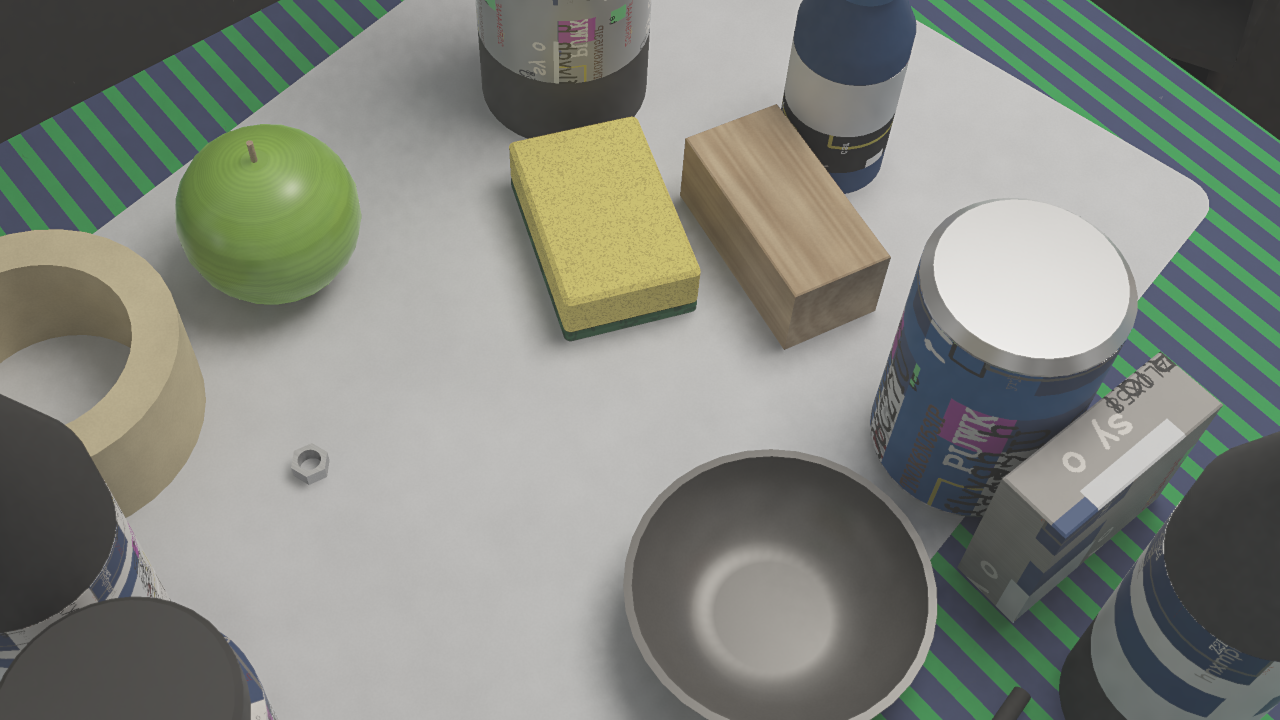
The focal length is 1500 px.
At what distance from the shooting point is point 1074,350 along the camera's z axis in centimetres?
49.1

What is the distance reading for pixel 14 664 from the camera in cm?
40.2

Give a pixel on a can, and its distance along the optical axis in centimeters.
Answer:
[997,347], 49.0 centimeters

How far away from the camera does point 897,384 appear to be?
54.8cm

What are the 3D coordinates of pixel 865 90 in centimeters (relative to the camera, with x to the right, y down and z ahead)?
(9.1, -10.9, 60.8)

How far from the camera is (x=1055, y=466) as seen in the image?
51.0 centimetres

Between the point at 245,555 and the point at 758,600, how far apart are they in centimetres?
19.2

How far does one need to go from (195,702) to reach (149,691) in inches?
0.51

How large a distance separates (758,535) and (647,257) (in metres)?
0.12

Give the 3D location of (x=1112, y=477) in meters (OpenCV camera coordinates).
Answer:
(0.160, 0.040, 0.509)

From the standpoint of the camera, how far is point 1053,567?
526 millimetres

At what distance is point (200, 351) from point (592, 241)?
165mm

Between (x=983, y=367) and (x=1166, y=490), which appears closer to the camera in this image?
(x=983, y=367)

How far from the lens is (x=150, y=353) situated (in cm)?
55.0

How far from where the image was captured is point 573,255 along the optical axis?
60.5 cm

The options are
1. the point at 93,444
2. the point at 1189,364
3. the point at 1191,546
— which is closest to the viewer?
the point at 1191,546

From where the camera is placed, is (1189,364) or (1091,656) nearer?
(1091,656)

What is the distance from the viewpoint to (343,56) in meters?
0.70

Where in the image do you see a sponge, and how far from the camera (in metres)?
(603, 228), 0.613 metres
